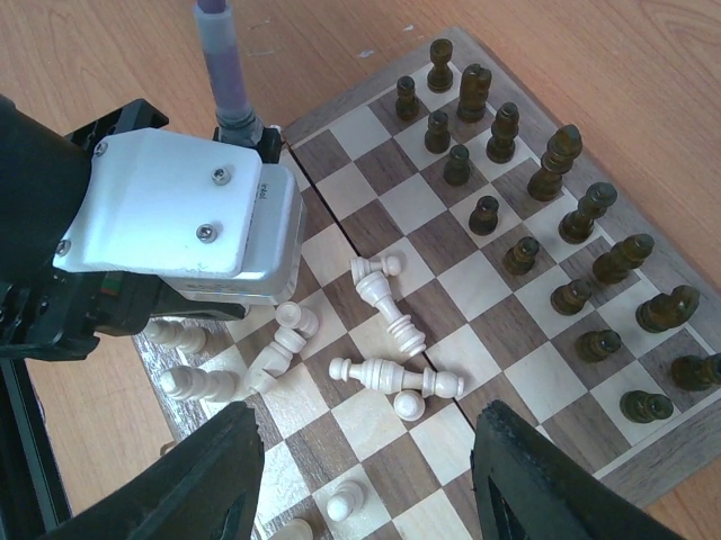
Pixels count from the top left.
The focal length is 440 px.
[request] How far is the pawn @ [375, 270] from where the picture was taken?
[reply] 24.2 cm
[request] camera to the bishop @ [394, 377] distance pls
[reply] 22.1 cm
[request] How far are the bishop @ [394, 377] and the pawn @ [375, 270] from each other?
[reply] 5.8 cm
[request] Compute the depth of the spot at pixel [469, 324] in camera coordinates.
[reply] 23.8 cm
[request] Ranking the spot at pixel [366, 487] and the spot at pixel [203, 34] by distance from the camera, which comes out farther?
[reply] The spot at pixel [366, 487]
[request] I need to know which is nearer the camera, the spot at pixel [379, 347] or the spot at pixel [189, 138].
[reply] The spot at pixel [189, 138]
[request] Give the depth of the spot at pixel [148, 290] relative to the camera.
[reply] 16.3 cm
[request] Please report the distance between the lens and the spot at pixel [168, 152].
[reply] 14.1 cm
